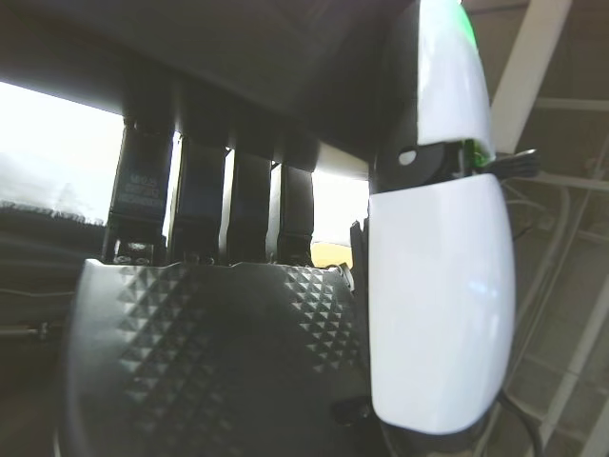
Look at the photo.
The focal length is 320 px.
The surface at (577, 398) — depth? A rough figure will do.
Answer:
Looks like 189 centimeters.
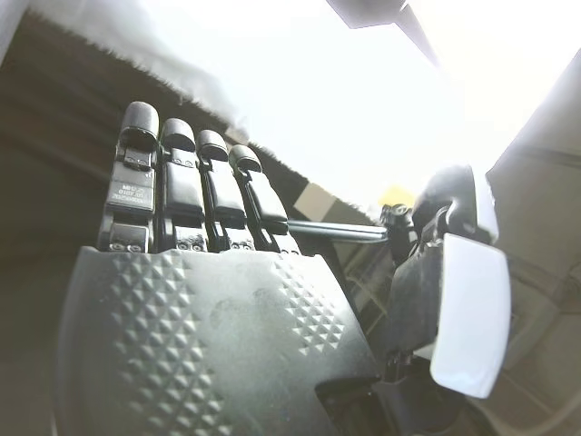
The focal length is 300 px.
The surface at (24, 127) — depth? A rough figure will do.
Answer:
Looks like 53 centimeters.
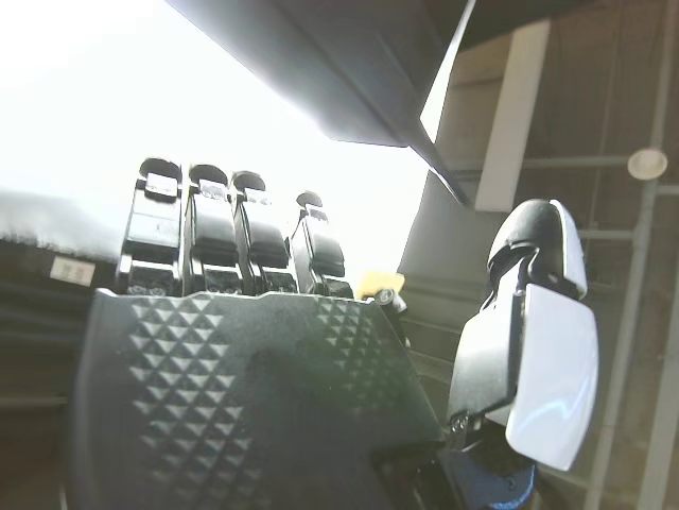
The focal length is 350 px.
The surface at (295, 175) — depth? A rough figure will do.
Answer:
Looks like 50 centimeters.
